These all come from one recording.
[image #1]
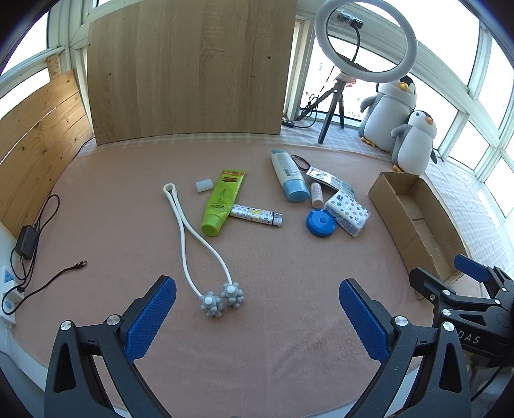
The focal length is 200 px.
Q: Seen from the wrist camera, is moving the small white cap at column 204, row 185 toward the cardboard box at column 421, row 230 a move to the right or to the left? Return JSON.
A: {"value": "right"}
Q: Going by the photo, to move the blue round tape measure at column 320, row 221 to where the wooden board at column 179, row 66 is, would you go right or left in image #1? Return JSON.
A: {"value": "left"}
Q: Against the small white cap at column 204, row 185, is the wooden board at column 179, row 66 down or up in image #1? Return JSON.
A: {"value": "up"}
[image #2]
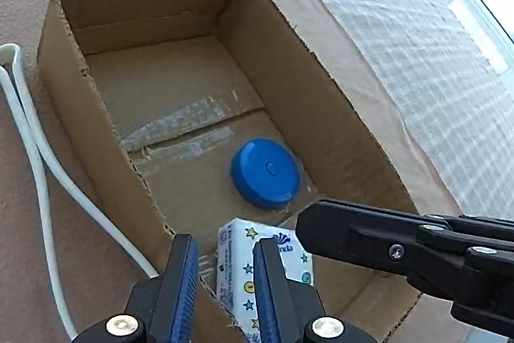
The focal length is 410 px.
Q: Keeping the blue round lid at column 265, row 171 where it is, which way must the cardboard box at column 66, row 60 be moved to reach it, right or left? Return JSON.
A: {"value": "right"}
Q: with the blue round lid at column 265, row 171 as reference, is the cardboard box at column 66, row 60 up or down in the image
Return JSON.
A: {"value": "up"}
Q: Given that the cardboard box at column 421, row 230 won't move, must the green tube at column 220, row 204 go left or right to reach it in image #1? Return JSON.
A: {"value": "right"}
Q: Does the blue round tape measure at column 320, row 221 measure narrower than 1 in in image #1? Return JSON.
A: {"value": false}
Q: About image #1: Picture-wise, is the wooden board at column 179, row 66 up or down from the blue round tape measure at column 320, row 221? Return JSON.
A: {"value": "up"}
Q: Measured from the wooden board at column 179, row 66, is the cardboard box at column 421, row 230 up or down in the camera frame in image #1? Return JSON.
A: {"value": "down"}
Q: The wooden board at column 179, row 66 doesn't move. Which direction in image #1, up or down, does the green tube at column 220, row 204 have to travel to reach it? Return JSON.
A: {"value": "up"}
